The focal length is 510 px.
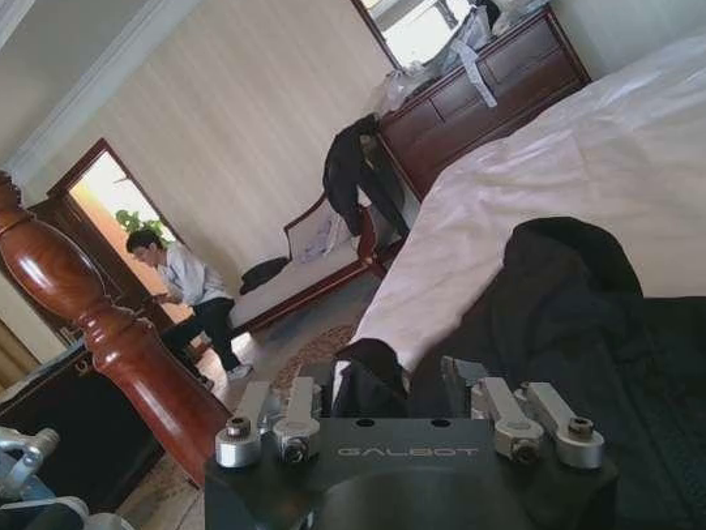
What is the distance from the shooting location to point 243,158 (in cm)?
401.9

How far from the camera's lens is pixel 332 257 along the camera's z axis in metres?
3.257

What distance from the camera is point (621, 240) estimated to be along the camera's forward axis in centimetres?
52.2

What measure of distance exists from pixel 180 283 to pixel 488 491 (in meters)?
3.907

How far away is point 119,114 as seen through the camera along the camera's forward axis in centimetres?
421.4

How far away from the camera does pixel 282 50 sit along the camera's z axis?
357.8 centimetres

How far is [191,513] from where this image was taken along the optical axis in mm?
2194

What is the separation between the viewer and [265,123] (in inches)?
151.32

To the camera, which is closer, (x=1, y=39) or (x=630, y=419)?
(x=630, y=419)

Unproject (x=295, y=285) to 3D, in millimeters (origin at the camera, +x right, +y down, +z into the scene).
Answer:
(-380, 135, 3439)

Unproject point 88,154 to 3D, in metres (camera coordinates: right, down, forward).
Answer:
(-2.294, -0.957, 4.454)

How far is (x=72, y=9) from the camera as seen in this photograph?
3164 millimetres

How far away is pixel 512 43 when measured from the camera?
8.784ft

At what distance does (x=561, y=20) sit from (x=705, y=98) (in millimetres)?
2632

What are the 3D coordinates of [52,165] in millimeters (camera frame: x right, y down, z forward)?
(-2689, -896, 4611)

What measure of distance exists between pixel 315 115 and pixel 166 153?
4.532 ft

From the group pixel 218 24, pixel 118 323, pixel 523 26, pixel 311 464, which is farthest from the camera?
pixel 218 24

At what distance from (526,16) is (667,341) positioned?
276.4 centimetres

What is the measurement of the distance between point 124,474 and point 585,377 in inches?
129.48

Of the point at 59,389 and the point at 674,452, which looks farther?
the point at 59,389

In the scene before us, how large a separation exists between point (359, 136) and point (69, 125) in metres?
2.873

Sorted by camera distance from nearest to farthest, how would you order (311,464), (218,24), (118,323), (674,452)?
(311,464) < (674,452) < (118,323) < (218,24)

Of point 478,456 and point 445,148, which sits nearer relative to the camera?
point 478,456
